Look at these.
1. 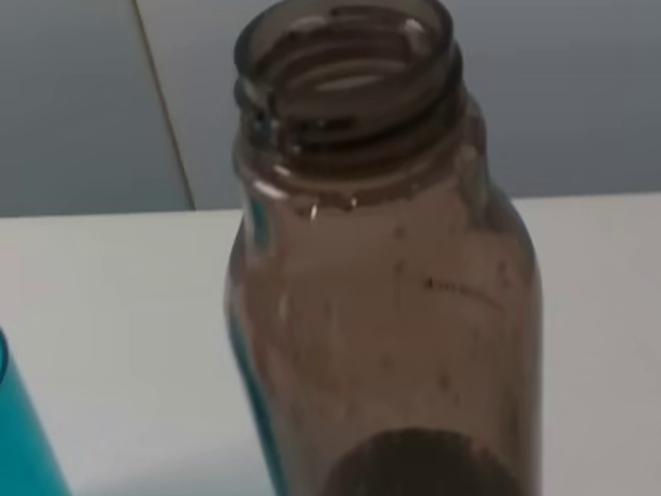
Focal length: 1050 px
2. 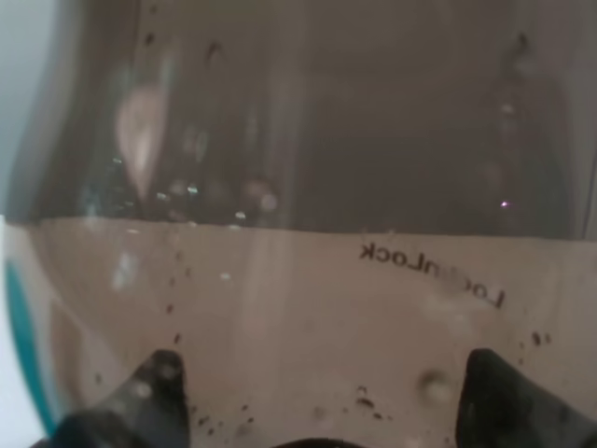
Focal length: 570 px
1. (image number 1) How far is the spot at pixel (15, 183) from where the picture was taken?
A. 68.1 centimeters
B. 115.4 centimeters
A.
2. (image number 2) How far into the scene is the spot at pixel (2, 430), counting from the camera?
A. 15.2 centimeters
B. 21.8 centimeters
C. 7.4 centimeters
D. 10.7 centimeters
B.
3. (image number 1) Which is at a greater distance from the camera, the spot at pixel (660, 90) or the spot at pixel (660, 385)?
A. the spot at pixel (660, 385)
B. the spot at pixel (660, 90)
B.
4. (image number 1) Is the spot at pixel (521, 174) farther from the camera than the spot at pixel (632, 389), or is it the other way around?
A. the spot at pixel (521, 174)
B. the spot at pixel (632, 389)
A.
